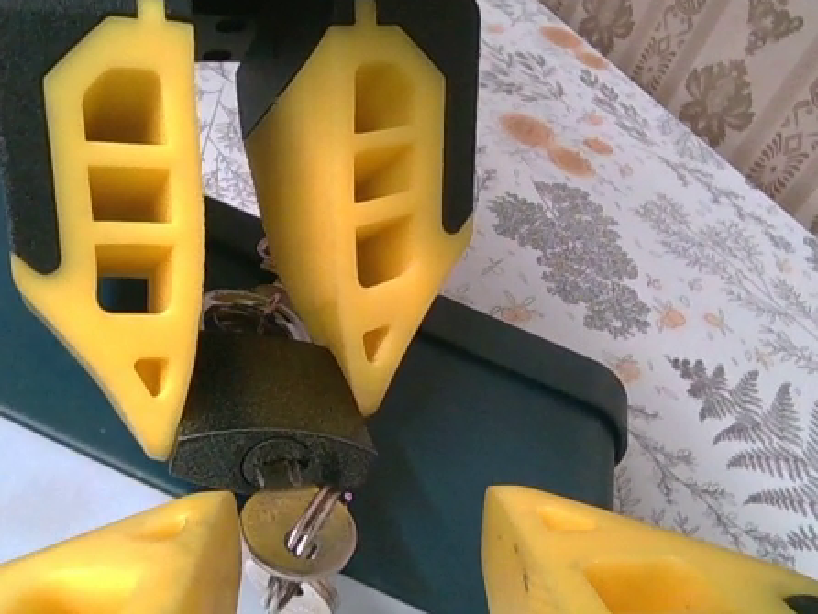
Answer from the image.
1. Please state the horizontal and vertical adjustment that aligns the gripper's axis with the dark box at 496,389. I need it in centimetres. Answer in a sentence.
The gripper should go 3.0cm right and 2.1cm down.
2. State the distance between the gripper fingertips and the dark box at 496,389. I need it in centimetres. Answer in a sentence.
The gap is 6.9cm.
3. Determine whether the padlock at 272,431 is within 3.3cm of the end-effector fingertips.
Yes
